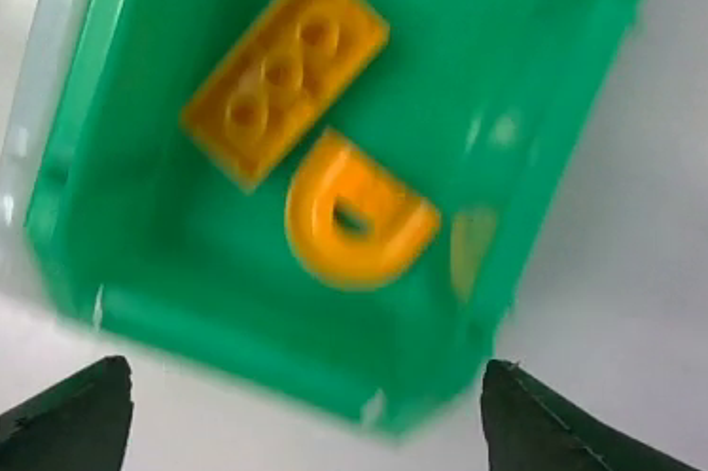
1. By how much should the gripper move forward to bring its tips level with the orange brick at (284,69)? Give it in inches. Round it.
around 5 in
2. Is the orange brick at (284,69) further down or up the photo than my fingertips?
up
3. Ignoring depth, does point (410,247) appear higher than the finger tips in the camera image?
yes
